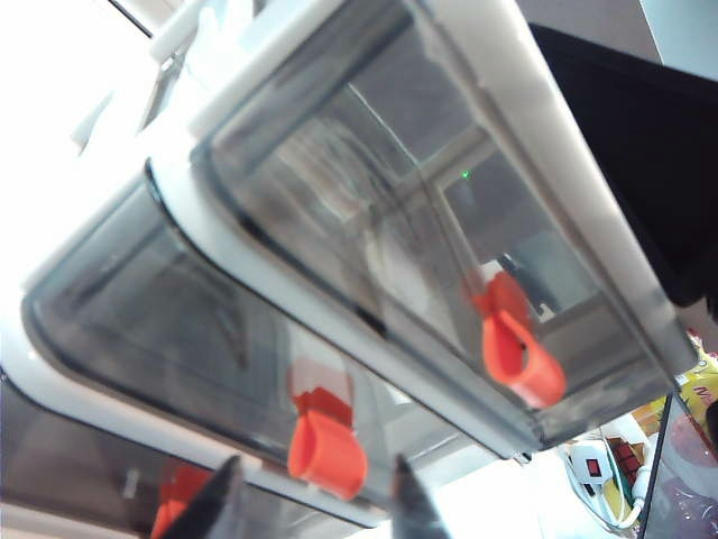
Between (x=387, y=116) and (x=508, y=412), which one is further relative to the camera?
(x=508, y=412)

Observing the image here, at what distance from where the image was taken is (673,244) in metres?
0.13

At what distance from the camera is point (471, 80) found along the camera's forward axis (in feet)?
0.24

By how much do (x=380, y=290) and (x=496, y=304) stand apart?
0.02 meters

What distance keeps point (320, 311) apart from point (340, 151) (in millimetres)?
31

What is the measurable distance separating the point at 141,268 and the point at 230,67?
3.9 centimetres

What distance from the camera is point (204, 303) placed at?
95 millimetres

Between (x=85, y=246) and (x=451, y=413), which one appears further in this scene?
(x=451, y=413)

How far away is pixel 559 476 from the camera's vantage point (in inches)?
21.81

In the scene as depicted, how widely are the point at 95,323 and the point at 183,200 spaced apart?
3.7cm

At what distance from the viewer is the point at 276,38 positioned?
0.259 feet

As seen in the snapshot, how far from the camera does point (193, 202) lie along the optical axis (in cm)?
7.9

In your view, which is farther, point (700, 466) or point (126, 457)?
point (700, 466)

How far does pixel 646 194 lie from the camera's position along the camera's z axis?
13.5cm

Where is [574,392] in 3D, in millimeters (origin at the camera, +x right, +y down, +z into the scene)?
(52, 30, 128)

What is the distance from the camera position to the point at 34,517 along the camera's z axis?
129mm

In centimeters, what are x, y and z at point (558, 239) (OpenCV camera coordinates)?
(3.4, -0.6, 9.3)
